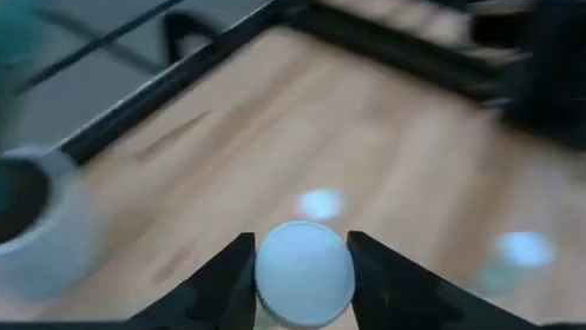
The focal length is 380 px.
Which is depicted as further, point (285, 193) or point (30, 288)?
point (285, 193)

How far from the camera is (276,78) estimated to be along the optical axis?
489mm

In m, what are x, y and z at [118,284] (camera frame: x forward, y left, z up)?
(0.294, 0.140, -0.096)

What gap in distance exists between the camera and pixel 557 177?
0.405m

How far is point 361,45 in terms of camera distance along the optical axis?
0.531 meters

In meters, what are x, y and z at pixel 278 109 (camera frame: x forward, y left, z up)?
(0.450, 0.017, 0.065)

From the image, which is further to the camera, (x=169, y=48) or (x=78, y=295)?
(x=169, y=48)

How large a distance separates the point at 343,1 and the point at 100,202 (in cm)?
46.9

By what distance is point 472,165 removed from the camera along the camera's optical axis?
1.341 feet

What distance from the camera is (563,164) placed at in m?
0.418

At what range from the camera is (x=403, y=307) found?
2.74 inches

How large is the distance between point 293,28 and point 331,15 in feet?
0.199

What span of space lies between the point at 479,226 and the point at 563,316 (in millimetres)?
92

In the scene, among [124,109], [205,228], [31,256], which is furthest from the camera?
[124,109]

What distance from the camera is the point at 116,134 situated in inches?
15.59

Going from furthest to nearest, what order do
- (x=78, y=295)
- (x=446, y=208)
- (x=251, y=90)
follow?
1. (x=251, y=90)
2. (x=446, y=208)
3. (x=78, y=295)

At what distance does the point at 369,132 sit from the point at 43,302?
349 mm

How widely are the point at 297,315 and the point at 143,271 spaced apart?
0.256 m

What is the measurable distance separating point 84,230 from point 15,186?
5.6 centimetres

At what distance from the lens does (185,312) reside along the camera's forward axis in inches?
2.40

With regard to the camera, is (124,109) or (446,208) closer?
(446,208)

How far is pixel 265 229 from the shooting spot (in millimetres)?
339

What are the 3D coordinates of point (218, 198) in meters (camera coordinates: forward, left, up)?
(0.359, 0.071, -0.032)
